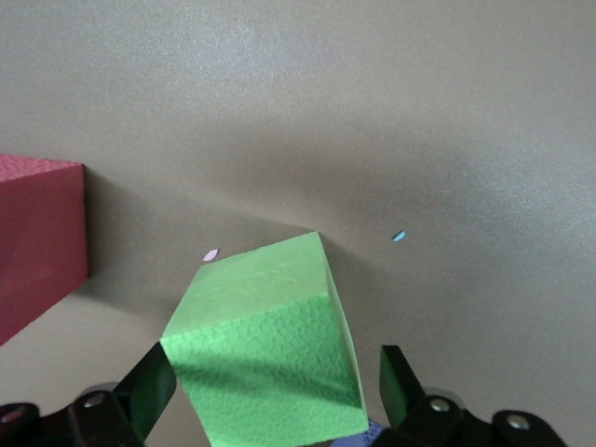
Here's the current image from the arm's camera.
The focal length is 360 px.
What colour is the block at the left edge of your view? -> The block at the left edge is red.
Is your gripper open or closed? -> It is open.
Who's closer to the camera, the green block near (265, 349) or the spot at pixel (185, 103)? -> The green block near (265, 349).
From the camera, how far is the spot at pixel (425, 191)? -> Roughly 16.3 centimeters.
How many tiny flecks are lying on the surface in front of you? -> There are two tiny flecks on the surface.
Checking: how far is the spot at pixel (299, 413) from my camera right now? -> Roughly 12.7 centimeters.
